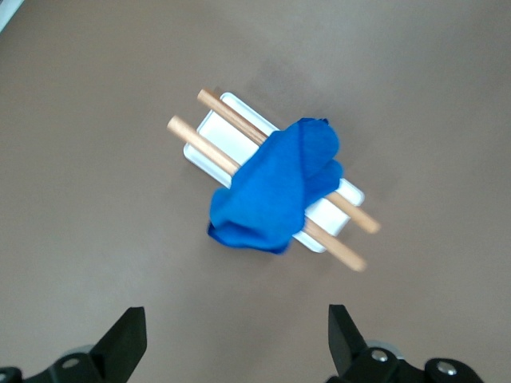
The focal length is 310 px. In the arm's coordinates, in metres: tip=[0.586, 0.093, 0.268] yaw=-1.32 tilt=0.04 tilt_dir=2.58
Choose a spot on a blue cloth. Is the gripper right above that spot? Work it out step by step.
Blue cloth: at (258, 215)
Spot straight below the gripper: (252, 236)
Gap right in the image ~ 0.007 m
Gap up in the image ~ 0.027 m
Image right, in the arm's axes = (cos(yaw), sin(yaw)) = (cos(-1.32), sin(-1.32)) = (0.248, -0.969)
Image up, in the arm's axes = (-sin(yaw), cos(yaw)) = (0.969, 0.248)
Move = gap right * image right + gap up * image up = 0.007 * (0.248, -0.969) + 0.027 * (0.969, 0.248) = (0.028, 0.000) m
Goal = tip + move = (0.586, 0.093) + (0.028, 0.000) = (0.614, 0.093) m
Length of the move = sqrt(0.028**2 + 0.000**2) = 0.028 m
Lined up (within 0.02 m)? 0.028 >= 0.02, so no
